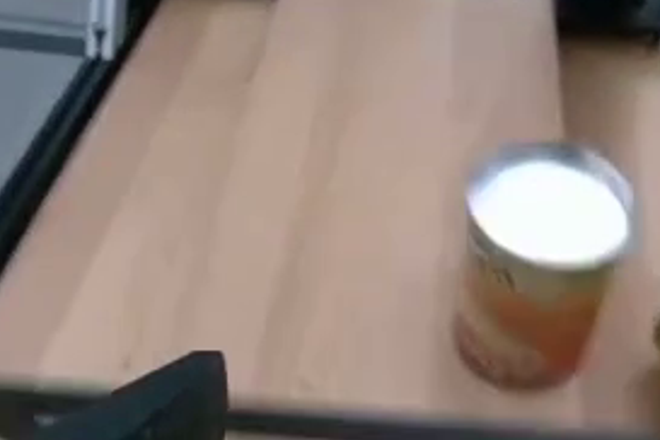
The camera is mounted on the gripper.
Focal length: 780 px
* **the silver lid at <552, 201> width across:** 6.6 centimetres
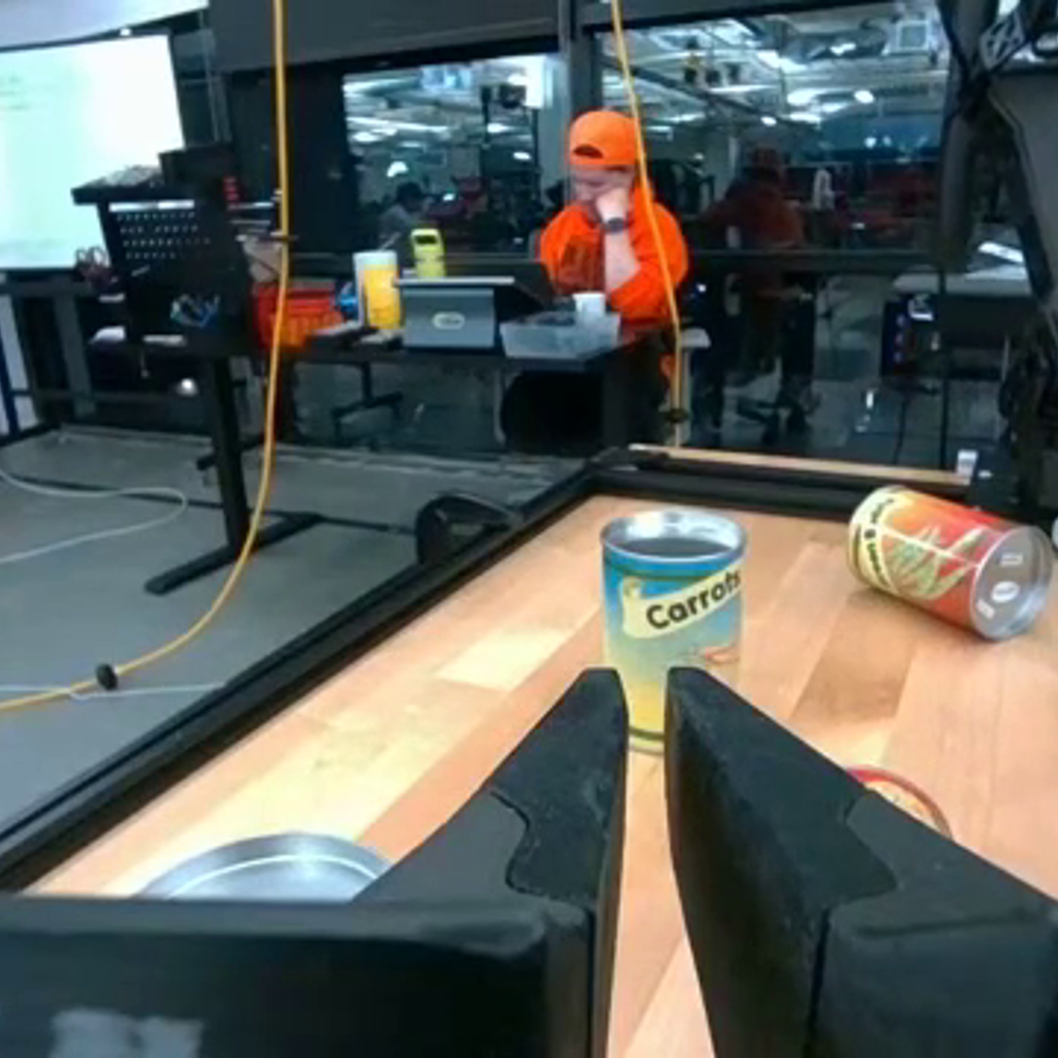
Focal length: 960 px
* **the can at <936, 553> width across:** 6.5 centimetres
